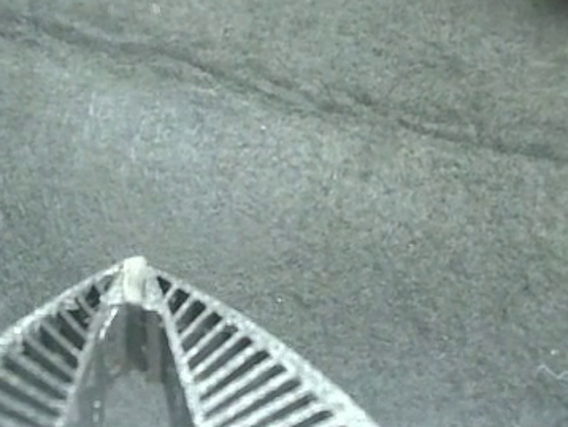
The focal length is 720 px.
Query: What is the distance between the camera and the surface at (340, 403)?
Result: The surface at (340, 403) sits about 98 mm away.
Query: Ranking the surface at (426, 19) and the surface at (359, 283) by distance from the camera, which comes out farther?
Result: I think the surface at (426, 19).
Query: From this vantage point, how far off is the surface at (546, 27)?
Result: 222 mm from the camera.
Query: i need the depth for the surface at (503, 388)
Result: I'd say 182 mm.
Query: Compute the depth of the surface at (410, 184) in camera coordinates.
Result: Maybe 196 mm.
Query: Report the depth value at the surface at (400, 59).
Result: About 208 mm from the camera.
